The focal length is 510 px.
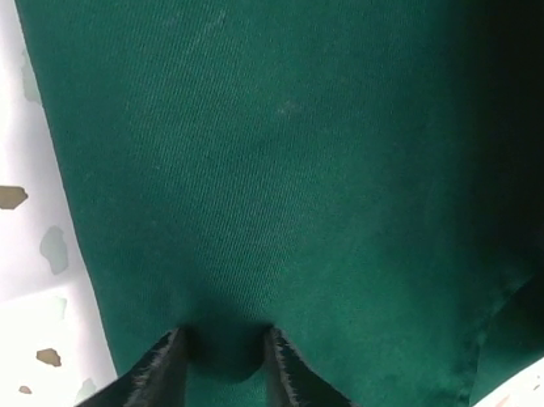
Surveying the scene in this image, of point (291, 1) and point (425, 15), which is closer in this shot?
point (291, 1)

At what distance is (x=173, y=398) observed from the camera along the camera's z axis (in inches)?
4.41

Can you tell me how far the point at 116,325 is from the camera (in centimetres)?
15.7

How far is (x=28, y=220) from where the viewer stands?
0.149 meters

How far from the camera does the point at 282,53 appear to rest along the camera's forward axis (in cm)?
14.0

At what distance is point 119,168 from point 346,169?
0.227 ft

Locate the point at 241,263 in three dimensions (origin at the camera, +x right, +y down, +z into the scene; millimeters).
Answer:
(-9, 18, 147)

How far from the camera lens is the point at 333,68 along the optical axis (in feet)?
0.495

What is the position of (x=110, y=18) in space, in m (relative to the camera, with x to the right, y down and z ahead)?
(-0.038, -0.043, 0.122)

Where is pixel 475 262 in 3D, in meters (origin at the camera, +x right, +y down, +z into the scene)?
(0.088, 0.026, 0.222)

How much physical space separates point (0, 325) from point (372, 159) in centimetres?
13.0

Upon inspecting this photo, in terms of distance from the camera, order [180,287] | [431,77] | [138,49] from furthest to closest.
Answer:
[431,77], [180,287], [138,49]

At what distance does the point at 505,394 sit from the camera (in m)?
0.385

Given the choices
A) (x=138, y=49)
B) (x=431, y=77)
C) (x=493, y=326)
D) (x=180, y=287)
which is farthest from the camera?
(x=493, y=326)

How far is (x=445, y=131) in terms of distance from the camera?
0.189 meters

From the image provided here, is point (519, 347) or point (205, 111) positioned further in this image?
point (519, 347)

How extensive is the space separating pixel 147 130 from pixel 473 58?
119 millimetres

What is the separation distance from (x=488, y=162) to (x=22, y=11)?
170 millimetres

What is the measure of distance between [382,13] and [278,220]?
0.223 feet

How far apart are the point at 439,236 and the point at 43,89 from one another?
0.489 ft

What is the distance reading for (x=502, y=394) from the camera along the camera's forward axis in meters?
0.382

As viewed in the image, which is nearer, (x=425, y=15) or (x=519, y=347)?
(x=425, y=15)

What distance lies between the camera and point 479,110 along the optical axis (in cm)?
19.4
